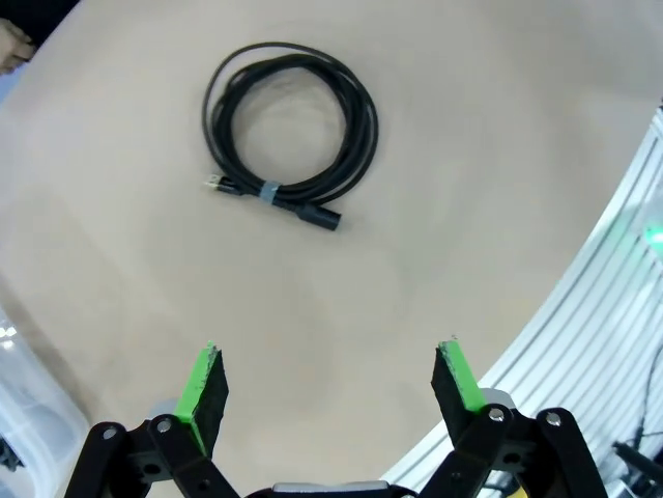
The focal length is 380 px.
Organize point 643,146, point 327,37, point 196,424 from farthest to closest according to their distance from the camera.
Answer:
point 643,146 → point 327,37 → point 196,424

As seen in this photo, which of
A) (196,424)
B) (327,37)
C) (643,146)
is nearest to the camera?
(196,424)

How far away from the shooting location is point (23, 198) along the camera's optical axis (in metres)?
0.305

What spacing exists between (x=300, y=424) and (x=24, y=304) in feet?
1.040

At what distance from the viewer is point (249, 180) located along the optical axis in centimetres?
29.1

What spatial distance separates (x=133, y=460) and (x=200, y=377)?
0.039 meters

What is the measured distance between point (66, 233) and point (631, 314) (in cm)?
75.4

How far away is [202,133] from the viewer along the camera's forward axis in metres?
0.303

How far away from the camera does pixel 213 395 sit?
0.397 feet

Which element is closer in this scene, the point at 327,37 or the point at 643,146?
the point at 327,37

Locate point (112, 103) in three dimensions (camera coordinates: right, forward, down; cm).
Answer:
(-21.2, 30.3, -14.9)

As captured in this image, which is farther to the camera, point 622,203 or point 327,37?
point 622,203

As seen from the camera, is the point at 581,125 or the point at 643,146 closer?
the point at 581,125

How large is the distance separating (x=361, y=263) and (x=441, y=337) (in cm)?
9.4

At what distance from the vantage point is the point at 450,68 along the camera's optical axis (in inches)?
11.87

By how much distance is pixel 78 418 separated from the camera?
290mm

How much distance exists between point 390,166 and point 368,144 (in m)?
0.026

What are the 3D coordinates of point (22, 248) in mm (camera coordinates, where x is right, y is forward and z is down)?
(-328, 306, -9)

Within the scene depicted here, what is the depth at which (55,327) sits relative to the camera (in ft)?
1.006

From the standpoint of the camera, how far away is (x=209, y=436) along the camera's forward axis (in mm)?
109

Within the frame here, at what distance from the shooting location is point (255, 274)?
30.5 cm

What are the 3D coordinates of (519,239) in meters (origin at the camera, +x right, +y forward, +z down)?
(0.167, 0.304, -0.016)

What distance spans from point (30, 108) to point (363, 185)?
381mm
